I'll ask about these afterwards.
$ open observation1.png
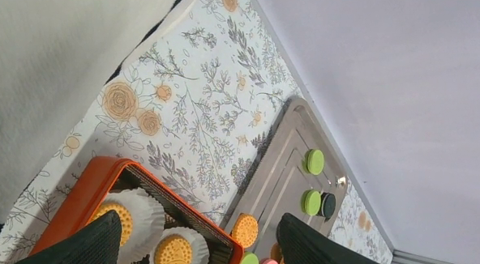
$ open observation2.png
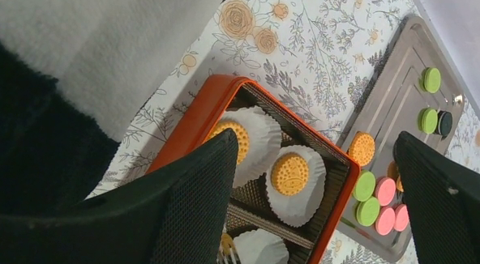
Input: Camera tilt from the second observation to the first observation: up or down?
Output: up
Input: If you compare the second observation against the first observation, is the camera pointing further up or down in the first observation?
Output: up
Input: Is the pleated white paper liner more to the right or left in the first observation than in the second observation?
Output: left
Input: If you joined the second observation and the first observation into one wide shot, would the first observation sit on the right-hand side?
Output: yes
